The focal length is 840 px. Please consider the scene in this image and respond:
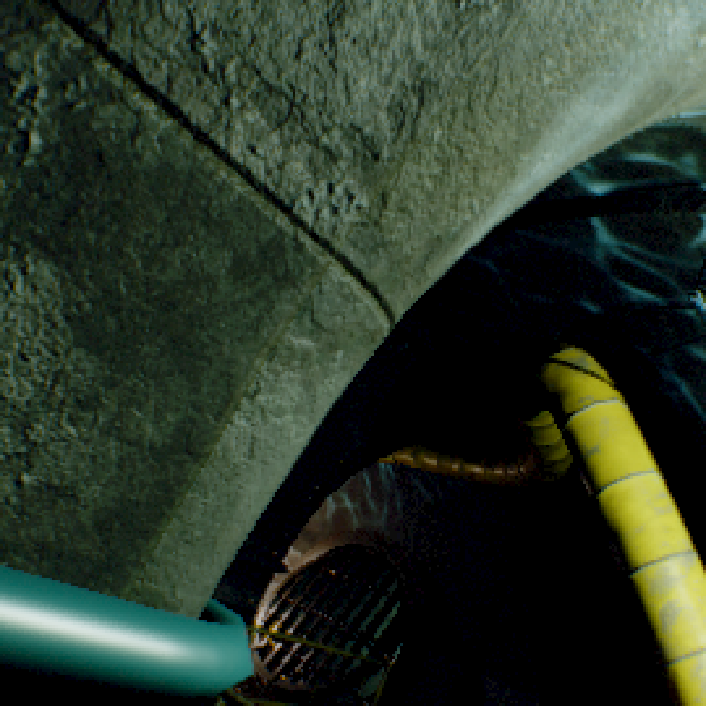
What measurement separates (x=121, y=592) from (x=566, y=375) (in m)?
4.04

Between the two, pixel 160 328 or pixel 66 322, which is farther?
pixel 160 328

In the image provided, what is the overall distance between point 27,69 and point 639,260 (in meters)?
3.51

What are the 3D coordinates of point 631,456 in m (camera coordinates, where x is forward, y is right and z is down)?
(4.45, 1.56, 0.58)

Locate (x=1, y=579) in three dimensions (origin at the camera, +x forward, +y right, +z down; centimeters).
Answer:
(98, -38, 26)

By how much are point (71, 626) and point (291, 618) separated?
12723 millimetres

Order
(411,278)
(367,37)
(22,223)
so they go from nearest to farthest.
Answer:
(22,223), (367,37), (411,278)

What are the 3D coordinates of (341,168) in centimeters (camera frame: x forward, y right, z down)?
(122, -1, -25)

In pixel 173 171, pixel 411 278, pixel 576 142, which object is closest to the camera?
pixel 173 171

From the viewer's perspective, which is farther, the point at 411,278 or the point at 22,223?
the point at 411,278

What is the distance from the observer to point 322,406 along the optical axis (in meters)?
1.40

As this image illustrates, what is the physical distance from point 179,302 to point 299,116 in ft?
0.96

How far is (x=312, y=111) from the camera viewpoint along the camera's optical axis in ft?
3.81

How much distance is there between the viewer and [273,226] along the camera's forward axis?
3.90 feet

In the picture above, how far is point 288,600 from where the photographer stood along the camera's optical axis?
43.9 ft

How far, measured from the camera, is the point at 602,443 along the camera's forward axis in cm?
453

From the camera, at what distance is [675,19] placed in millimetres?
1388

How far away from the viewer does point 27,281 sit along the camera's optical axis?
1018 mm

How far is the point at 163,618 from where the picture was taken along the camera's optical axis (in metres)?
1.14

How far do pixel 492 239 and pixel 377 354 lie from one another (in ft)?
8.69

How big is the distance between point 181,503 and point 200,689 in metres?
0.26

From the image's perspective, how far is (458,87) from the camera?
1.26 meters

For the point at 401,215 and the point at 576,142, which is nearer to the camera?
the point at 401,215
